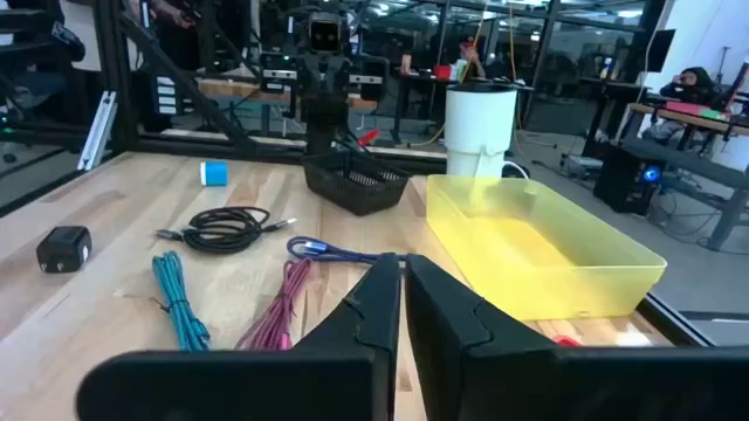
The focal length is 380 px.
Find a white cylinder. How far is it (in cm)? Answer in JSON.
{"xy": [480, 112], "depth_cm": 55.3}
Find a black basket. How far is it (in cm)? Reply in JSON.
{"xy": [359, 186], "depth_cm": 53.8}
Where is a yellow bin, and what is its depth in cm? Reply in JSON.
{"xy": [527, 270], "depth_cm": 34.4}
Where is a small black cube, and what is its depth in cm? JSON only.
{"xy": [63, 250], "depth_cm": 36.1}
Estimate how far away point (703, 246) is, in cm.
257.8
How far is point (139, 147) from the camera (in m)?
0.71
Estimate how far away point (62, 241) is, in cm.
36.4
